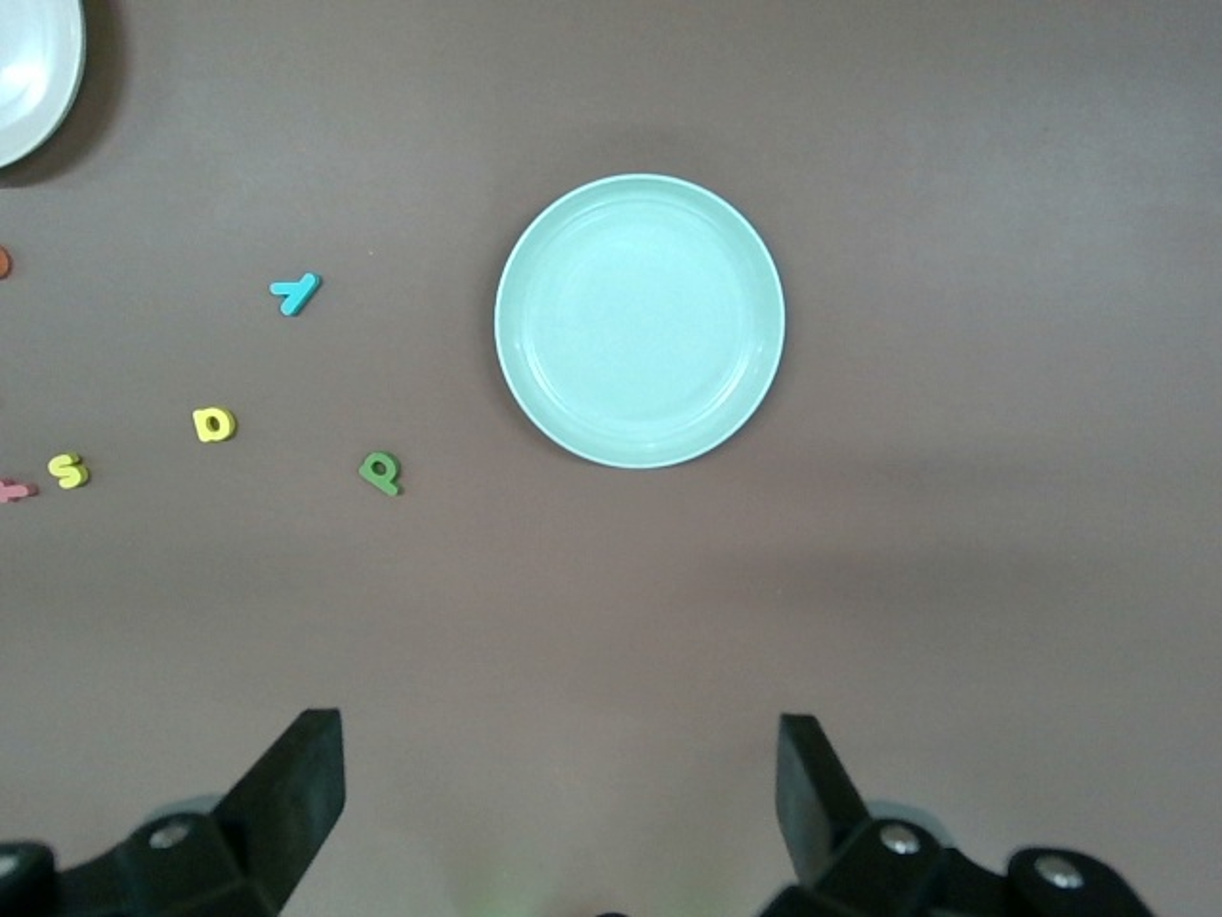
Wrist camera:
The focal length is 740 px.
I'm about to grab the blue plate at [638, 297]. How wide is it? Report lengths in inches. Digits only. 7.8
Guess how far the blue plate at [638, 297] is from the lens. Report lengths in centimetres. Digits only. 52.2
